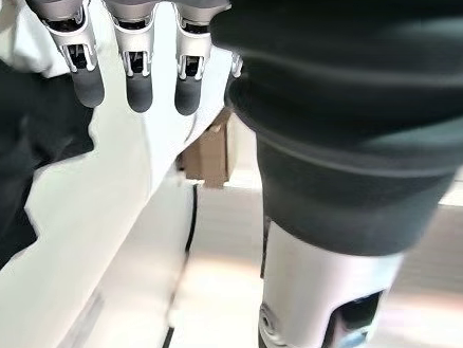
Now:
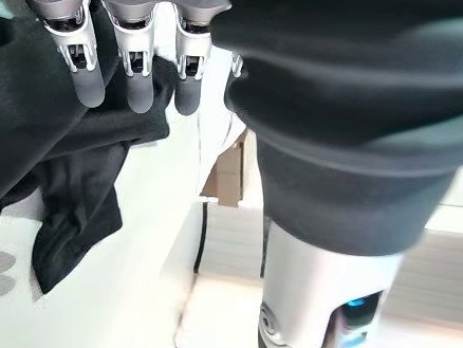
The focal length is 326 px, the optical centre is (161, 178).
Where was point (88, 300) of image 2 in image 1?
[15, 305]
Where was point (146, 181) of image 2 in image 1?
[75, 192]
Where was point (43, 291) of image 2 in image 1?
out of view
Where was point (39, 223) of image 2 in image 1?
out of view
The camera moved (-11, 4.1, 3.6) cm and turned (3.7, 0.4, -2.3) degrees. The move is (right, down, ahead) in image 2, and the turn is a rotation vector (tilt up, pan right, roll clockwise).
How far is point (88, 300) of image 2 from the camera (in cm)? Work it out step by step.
Same point in image 1: (15, 305)
Lens distortion: small
Without the rotation = (15, 305) rotated by (-3.7, -0.4, 2.3) degrees = (3, 324)
Parallax in x = 3 - 88 = -85 px
Pixels from centre = 3 - 161 = -158 px
Depth = (focal length * move right - pixels from centre * move ahead) / parallax = (326 * (-11) - (-158) * 3.6) / (-85) = (-3586 - (-568.8)) / (-85) = -3017.2 / (-85) = 35.5 cm
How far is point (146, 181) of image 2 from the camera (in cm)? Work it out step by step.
Same point in image 1: (75, 192)
Lens distortion: small
Without the rotation = (75, 192) rotated by (-3.7, -0.4, 2.3) degrees = (71, 210)
Parallax in x = 71 - 146 = -75 px
Pixels from centre = 71 - 161 = -90 px
Depth = (focal length * move right - pixels from centre * move ahead) / parallax = (326 * (-11) - (-90) * 3.6) / (-75) = (-3586 - (-324)) / (-75) = -3262 / (-75) = 43.5 cm
